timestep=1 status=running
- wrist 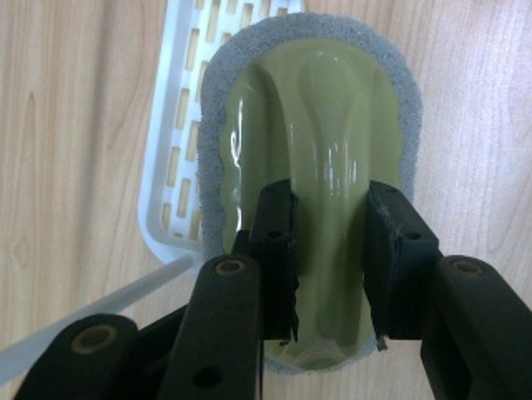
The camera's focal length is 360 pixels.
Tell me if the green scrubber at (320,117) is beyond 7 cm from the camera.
yes
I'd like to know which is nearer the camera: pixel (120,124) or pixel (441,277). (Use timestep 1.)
pixel (441,277)
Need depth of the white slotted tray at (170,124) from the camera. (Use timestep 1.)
21.0 cm
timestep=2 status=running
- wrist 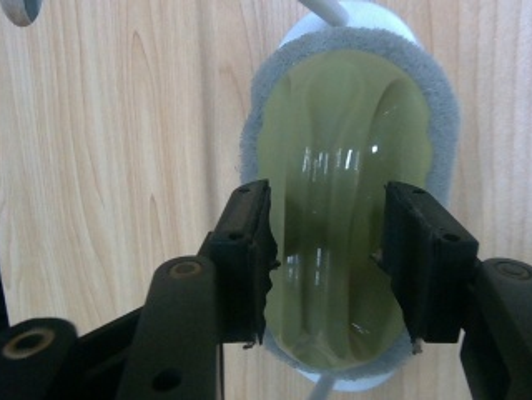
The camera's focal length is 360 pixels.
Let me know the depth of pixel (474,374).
6.6 cm
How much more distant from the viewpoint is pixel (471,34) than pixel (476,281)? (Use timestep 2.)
7.0 cm
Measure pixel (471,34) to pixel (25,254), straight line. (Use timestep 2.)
34.9 cm
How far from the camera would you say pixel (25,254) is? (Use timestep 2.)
31.3 cm
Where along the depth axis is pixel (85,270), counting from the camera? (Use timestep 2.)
28.1 cm
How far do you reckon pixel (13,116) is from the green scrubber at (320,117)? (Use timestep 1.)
22.5 cm
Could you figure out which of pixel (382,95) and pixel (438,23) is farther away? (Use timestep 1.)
pixel (438,23)
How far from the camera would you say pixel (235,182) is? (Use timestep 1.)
12.1 cm
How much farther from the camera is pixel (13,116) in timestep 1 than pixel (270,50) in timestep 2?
5.8 cm
